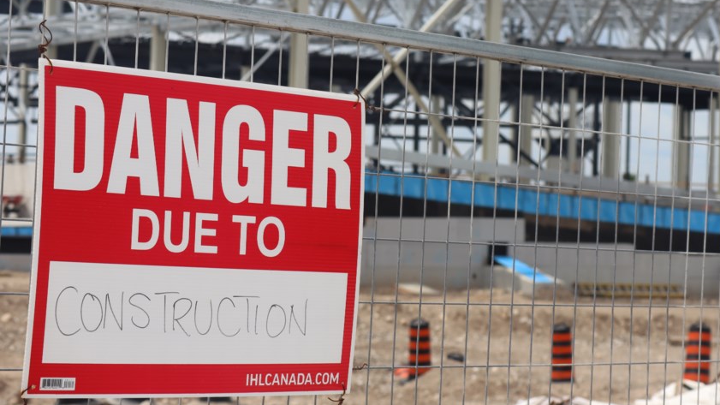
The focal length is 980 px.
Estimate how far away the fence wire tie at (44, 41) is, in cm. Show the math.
Edges: (43, 17), (50, 72)
Real size ≈ 17.6 cm
Size in the image = √((50 - 43)² + (72 - 17)²) = 55 px
Depth = focal length · real size / size in the image = 980 · 17.6 / 55 = 313.6 cm
